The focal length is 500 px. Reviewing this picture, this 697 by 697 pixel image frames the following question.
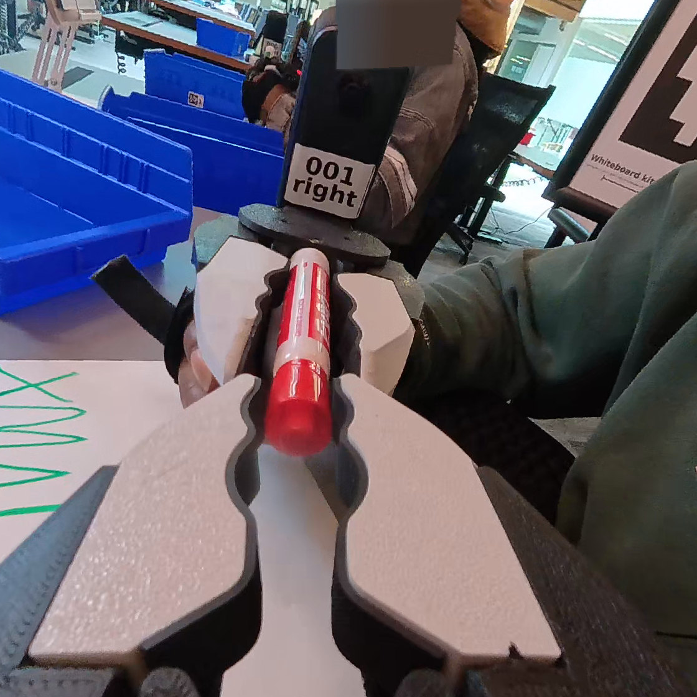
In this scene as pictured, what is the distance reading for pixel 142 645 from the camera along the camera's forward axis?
57mm

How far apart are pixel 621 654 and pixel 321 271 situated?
0.162m

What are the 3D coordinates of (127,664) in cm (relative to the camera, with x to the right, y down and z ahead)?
(-2.8, 3.9, 5.5)

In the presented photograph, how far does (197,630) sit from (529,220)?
5055 millimetres

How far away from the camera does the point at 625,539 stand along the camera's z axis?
269 millimetres

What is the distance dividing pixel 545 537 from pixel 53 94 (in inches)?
22.57

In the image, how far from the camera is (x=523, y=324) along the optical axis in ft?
1.372

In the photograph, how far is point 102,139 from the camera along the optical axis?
480mm

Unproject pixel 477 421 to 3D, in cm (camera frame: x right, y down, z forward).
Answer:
(9.4, 5.8, 38.4)

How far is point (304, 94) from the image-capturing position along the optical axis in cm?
23.1

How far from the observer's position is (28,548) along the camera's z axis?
69 millimetres

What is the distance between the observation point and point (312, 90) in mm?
229

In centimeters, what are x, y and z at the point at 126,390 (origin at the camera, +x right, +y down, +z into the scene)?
(-14.4, 2.9, 30.8)

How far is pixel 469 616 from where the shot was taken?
6.6cm

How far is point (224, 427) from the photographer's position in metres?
0.101
